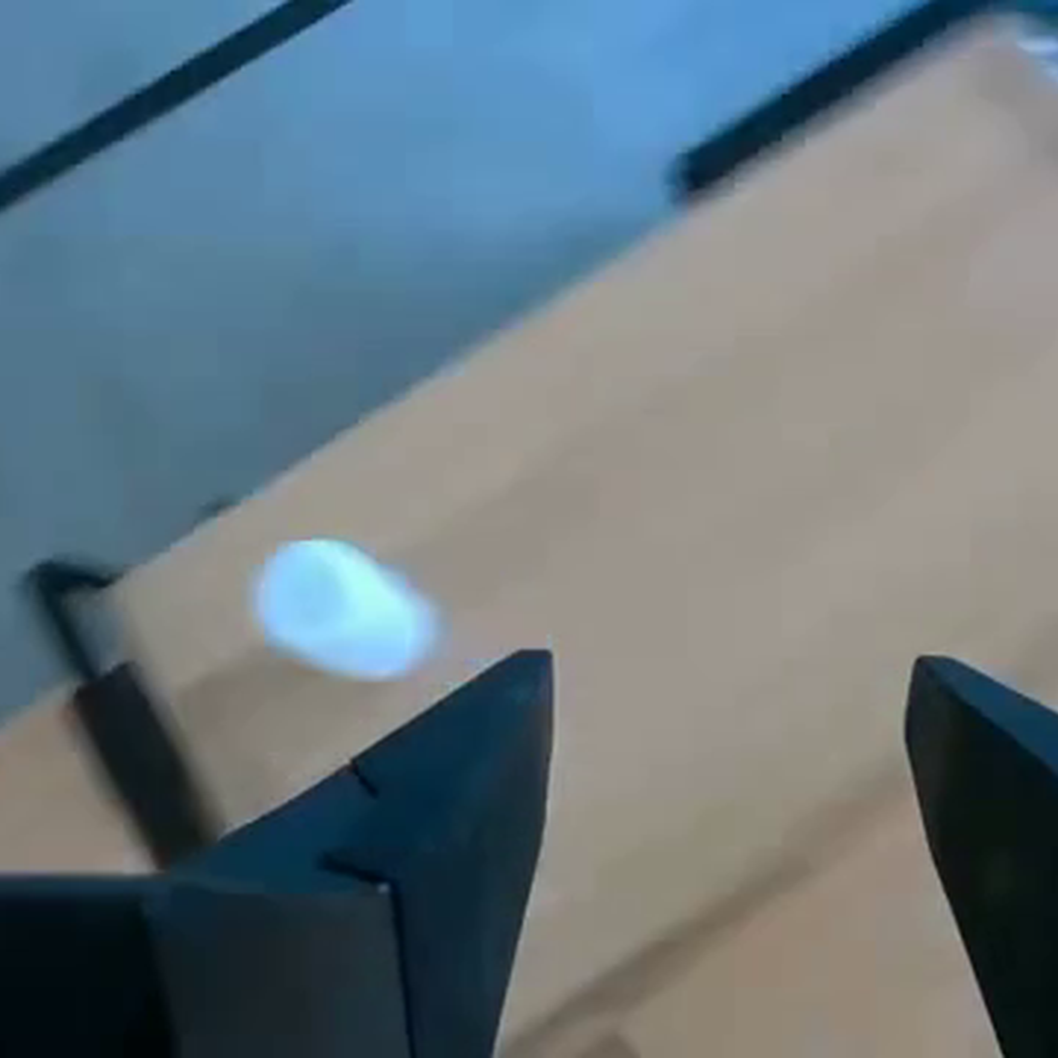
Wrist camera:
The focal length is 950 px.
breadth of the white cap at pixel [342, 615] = 3.4 cm
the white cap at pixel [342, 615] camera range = 26.1 cm
